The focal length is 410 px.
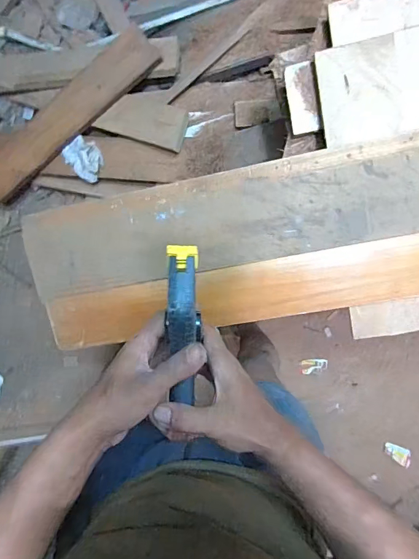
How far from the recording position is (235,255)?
63.4cm

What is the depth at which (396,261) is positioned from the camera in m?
0.61

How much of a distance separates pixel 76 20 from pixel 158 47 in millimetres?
309

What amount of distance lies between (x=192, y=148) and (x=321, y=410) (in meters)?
0.97

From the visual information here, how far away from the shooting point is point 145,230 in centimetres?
65.2

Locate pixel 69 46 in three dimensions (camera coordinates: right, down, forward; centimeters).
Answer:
(-41.0, -68.2, 118.8)

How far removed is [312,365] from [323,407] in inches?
6.22

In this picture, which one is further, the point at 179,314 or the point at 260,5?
the point at 260,5

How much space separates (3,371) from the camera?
149.9 cm

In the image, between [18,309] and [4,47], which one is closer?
[4,47]

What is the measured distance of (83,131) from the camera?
1.15 meters

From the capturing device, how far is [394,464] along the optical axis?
4.744 ft

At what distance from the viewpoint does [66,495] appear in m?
0.35

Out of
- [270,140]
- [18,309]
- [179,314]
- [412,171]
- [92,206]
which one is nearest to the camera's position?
[179,314]

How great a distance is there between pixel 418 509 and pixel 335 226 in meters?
1.35

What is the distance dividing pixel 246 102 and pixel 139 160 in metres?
0.33

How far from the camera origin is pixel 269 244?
621 mm

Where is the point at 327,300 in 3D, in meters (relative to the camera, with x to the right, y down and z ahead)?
(0.187, 0.033, 0.645)

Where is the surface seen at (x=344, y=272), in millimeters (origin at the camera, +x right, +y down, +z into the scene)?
(211, -11, 631)

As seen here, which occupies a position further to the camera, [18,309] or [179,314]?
[18,309]

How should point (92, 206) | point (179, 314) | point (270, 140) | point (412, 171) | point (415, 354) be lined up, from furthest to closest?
point (415, 354) > point (270, 140) > point (92, 206) > point (412, 171) > point (179, 314)

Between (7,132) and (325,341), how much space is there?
121.9 cm

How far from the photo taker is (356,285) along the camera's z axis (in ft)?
2.07
